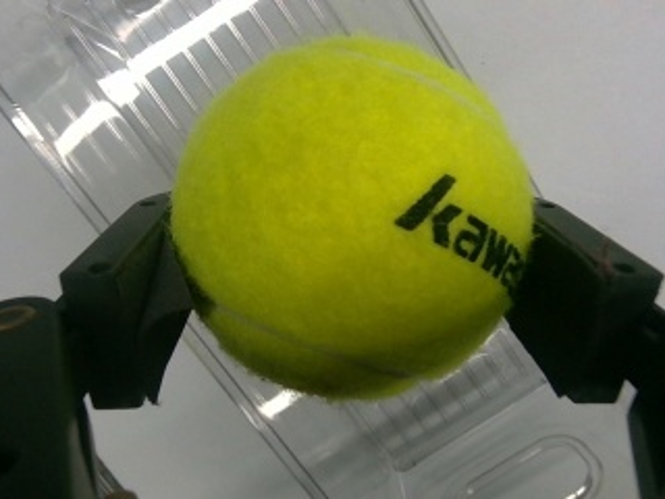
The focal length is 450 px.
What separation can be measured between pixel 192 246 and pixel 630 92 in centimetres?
19.0

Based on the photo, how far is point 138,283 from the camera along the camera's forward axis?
0.078m

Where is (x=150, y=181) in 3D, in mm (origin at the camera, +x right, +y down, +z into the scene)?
(-75, -28, 182)

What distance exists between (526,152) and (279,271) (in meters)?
0.153

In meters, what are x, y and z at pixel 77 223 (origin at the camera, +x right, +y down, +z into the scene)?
(-0.107, -0.011, 0.184)

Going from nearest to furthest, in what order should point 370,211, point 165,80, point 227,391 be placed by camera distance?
1. point 370,211
2. point 165,80
3. point 227,391

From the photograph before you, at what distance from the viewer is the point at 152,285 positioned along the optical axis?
83mm

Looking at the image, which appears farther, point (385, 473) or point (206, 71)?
point (385, 473)

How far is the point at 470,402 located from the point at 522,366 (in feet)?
0.092

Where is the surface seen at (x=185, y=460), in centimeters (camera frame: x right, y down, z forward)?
(-6.8, 9.8, 20.5)

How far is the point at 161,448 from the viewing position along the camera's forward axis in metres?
0.203

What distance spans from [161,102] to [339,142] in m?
0.136

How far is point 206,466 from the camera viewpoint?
206mm

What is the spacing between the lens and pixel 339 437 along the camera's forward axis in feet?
0.675

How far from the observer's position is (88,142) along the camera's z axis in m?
0.179

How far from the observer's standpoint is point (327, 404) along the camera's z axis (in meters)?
0.203

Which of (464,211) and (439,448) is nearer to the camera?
(464,211)

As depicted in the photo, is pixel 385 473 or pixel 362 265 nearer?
pixel 362 265

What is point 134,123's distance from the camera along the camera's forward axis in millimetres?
178

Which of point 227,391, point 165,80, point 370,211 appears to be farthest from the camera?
point 227,391

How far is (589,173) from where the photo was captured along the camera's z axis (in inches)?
7.46
